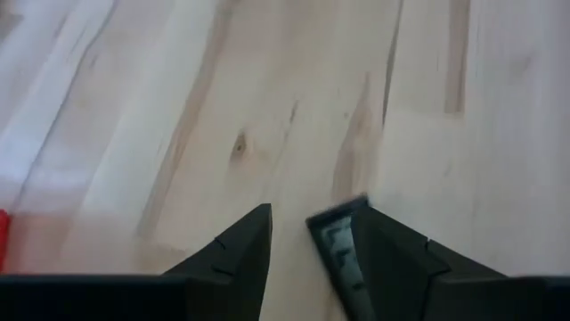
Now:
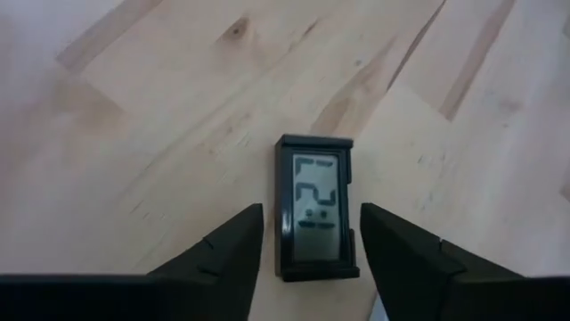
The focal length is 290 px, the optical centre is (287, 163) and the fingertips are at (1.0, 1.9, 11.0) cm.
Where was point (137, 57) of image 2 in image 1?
[182, 206]
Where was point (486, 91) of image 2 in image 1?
[487, 64]
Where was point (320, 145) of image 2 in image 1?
[340, 213]
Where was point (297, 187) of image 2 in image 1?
[337, 256]
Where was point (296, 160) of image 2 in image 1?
[326, 233]
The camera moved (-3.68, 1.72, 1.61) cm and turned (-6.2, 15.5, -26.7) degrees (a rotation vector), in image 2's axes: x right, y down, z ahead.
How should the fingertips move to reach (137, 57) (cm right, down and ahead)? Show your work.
Match in image 1: (182, 206)
Lens distortion: small
Without the rotation = (182, 206) rotated by (6.2, -15.5, 26.7) degrees = (82, 100)
Parallax in x = 82 - 137 = -55 px
Pixels from centre = 82 - 287 = -205 px
Depth = (focal length * move right - pixels from centre * move ahead) / parallax = (290 * (-3.68) - (-205) * 1.61) / (-55) = (-1067.2 - (-330.05)) / (-55) = -737.15 / (-55) = 13.4 cm
Right of the camera = (x - centre x) * depth / focal length = (137 - 287) * 13.4 / 290 = -6.9 cm
Down from the camera = (y - centre y) * depth / focal length = (57 - 163) * 13.4 / 290 = -4.9 cm
Offset = (right, down, depth) - fingertips = (-6.9, -4.9, 13.4) - (1.0, 1.9, 11.0) = (-7.9, -6.8, 2.4) cm
Would the fingertips close on that exact spot? no
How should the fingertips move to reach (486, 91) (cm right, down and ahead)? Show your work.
Match in image 1: (487, 64)
Lens distortion: small
Without the rotation = (487, 64) rotated by (6.2, -15.5, 26.7) degrees = (418, 119)
Parallax in x = 418 - 486 = -68 px
Pixels from centre = 418 - 287 = 131 px
Depth = (focal length * move right - pixels from centre * move ahead) / parallax = (290 * (-3.68) - 131 * 1.61) / (-68) = (-1067.2 - 210.91) / (-68) = -1278.11 / (-68) = 18.8 cm
Right of the camera ≈ 13.1 cm
Down from the camera ≈ -4.7 cm
Offset = (right, down, depth) - fingertips = (13.1, -4.7, 18.8) - (1.0, 1.9, 11.0) = (12.1, -6.6, 7.8) cm
Would the fingertips close on that exact spot? no
